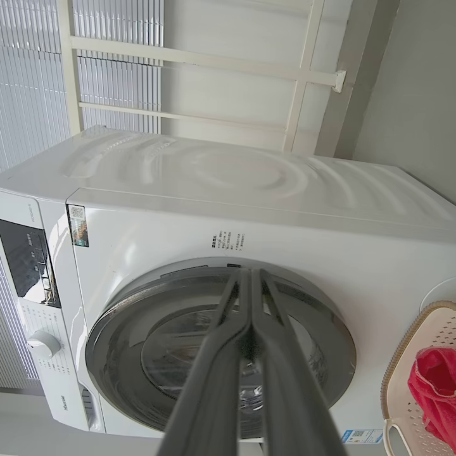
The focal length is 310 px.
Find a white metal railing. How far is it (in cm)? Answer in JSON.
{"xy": [301, 75], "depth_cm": 108.4}
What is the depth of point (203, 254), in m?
0.47
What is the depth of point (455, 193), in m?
0.63
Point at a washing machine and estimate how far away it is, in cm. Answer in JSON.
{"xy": [132, 214], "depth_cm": 43.5}
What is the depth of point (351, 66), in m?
1.07
